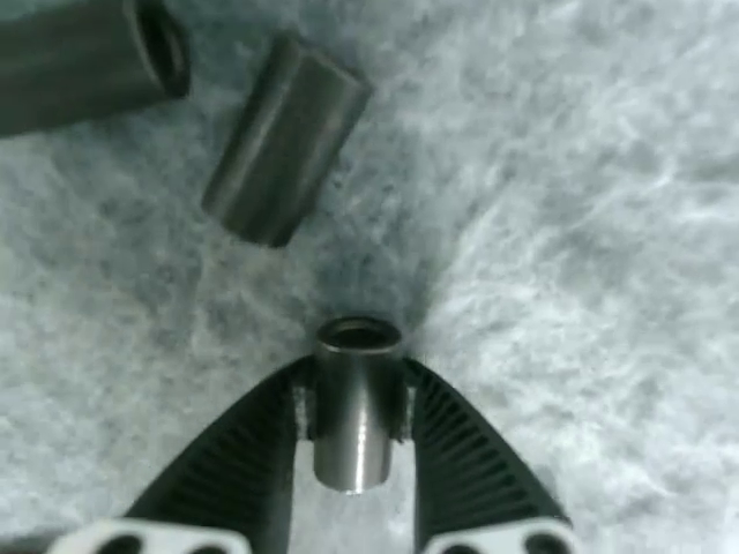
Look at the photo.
Width across the dark metal sleeve, please.
0.7 in.
I need the length of the dark metal sleeve.
1.5 in.
How far into the scene is the dark metal sleeve, counting from the camera?
4.3 in.
